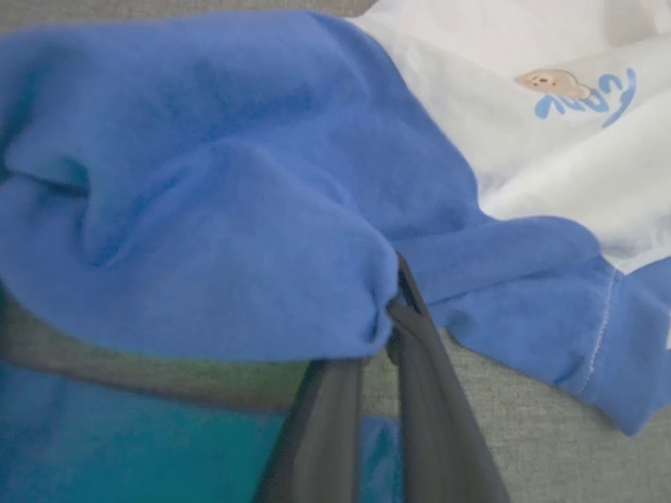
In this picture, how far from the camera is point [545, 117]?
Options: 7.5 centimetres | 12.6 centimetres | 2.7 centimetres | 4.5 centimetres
12.6 centimetres
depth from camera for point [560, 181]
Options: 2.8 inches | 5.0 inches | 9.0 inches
5.0 inches
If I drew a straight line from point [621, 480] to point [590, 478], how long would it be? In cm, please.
1.3 centimetres
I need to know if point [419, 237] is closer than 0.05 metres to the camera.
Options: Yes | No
No
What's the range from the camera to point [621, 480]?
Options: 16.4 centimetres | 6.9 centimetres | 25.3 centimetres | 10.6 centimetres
10.6 centimetres
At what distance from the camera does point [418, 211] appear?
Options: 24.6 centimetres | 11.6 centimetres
11.6 centimetres
